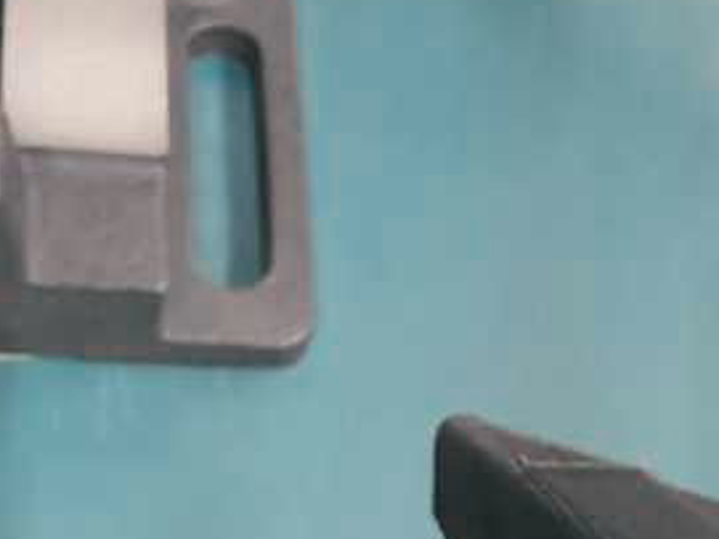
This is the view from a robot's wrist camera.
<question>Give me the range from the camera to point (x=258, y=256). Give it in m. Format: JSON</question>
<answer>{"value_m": 0.35}</answer>
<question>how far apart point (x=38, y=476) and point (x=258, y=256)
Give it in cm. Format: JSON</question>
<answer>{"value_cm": 7}</answer>
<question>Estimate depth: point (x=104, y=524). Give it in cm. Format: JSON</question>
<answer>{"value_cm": 31}</answer>
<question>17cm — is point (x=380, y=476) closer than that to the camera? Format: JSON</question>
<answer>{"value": false}</answer>
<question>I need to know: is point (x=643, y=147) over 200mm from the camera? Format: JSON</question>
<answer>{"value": true}</answer>
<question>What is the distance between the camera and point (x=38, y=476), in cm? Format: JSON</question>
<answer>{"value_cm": 31}</answer>
